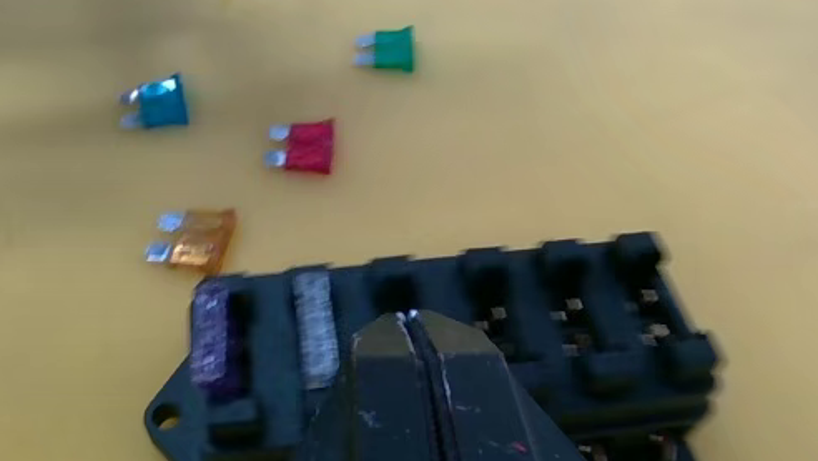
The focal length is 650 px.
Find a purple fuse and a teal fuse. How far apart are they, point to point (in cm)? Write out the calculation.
Purple fuse: pixel (213, 335), depth ≈ 12.4 cm
Teal fuse: pixel (379, 49), depth ≈ 21.3 cm
Offset across the image ≈ 9.4 cm
Depth offset = 21.3 - 12.4 = 8.9 cm
Total distance = sqrt(offset across the image^2 + depth offset^2) = sqrt(9.4^2 + 8.9^2) = 12.9 cm
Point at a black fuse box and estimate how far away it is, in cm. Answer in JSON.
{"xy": [591, 330], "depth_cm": 13.0}
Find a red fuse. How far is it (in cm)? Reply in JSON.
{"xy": [310, 140], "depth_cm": 19.1}
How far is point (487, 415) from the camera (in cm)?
6.7
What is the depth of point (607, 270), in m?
0.136
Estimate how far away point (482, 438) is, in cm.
6.4
